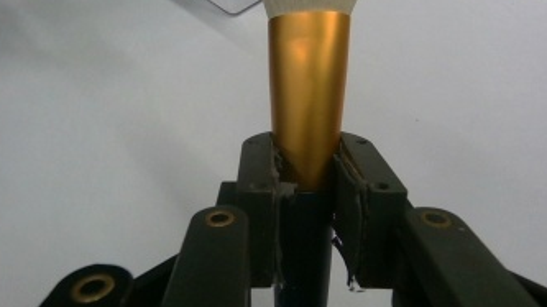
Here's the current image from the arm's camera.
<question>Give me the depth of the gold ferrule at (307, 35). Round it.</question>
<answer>Roughly 0.08 meters.</answer>
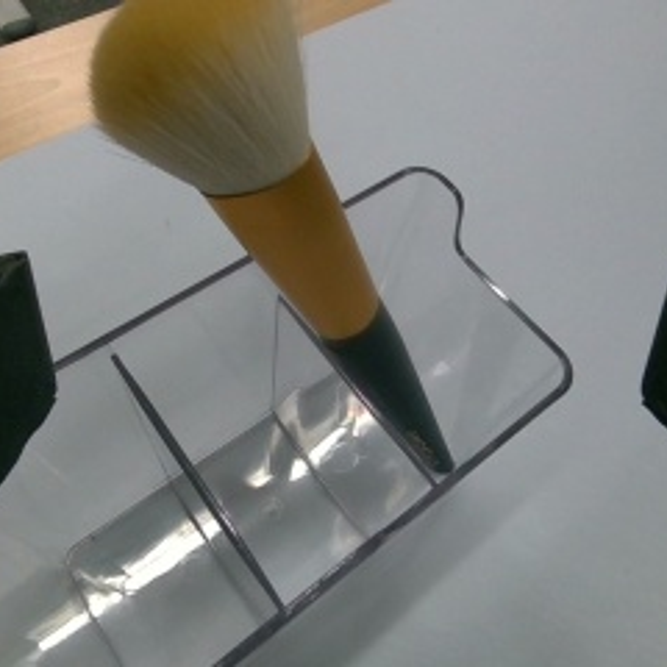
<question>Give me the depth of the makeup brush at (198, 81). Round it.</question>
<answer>Roughly 0.08 meters.</answer>
